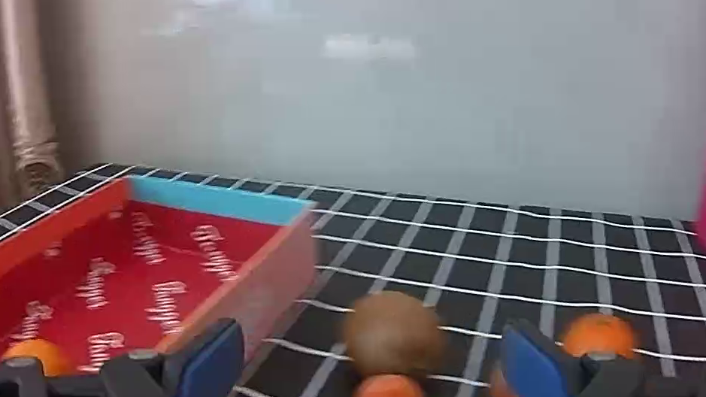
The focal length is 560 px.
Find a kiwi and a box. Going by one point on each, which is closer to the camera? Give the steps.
Kiwi: at (392, 334), depth ≈ 26.8 cm
Box: at (146, 260), depth ≈ 40.4 cm
Compare the depths: 26.8 < 40.4
Answer: kiwi
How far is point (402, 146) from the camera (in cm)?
56.0
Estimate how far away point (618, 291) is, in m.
0.365
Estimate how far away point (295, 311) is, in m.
0.352
